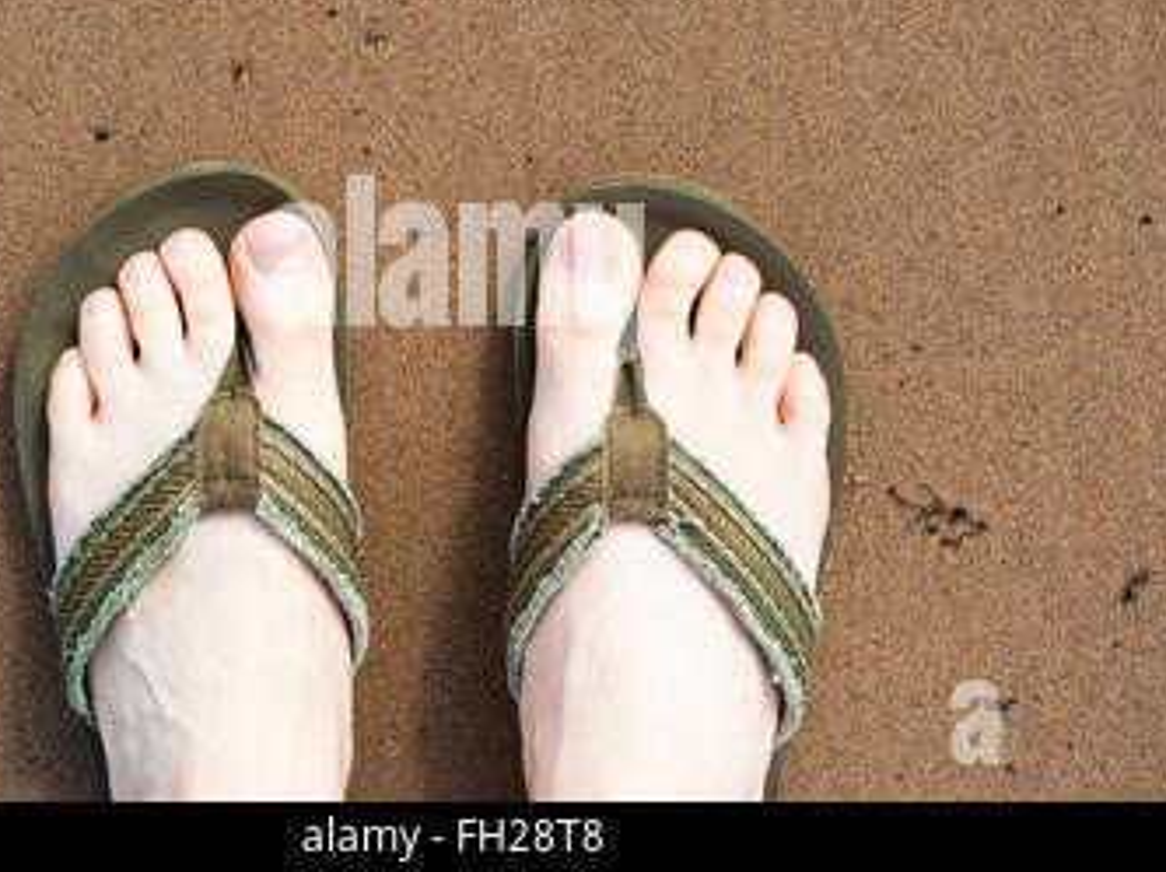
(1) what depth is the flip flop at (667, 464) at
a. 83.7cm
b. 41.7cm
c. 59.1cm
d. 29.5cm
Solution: c.
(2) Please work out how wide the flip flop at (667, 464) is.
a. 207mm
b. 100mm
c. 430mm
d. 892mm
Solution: b.
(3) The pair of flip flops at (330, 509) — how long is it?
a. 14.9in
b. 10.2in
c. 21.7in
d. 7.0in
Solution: b.
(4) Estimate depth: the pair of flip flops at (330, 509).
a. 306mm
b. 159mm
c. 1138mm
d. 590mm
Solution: d.
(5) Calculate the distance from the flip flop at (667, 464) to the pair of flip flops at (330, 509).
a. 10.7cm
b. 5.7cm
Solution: a.
